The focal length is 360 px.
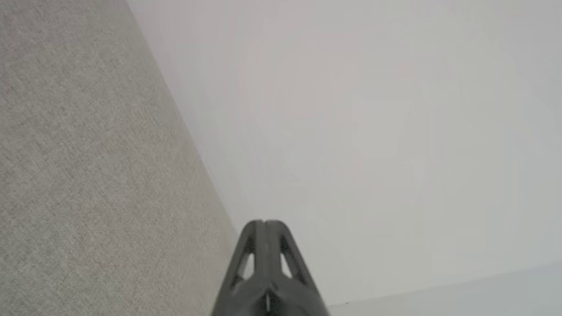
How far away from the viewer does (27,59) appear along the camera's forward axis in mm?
206

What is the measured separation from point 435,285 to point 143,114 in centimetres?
71.9

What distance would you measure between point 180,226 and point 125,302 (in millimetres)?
103

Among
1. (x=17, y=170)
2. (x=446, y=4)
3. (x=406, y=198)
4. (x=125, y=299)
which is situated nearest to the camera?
(x=17, y=170)

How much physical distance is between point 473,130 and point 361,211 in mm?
241

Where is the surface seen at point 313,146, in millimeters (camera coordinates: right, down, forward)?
(55, -21, 638)

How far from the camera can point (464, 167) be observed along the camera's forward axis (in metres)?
0.61

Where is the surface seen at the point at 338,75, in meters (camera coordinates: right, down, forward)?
(0.087, -0.129, 0.571)

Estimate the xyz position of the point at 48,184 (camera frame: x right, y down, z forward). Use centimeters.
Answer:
(-13.0, 1.4, 19.5)

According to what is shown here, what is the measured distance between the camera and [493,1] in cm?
47.2

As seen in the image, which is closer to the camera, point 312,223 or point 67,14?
point 67,14

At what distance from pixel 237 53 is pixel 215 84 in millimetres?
62

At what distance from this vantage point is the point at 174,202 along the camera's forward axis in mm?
326

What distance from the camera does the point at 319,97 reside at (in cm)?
59.2

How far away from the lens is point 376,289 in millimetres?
810

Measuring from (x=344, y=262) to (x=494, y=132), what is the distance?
1.275 ft

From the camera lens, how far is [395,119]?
593 mm

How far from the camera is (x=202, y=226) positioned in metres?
0.37

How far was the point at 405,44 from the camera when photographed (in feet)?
1.75

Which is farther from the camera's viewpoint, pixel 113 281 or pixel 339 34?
pixel 339 34

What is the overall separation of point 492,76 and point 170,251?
1.623ft

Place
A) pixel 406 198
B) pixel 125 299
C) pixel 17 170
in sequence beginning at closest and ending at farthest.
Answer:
pixel 17 170, pixel 125 299, pixel 406 198
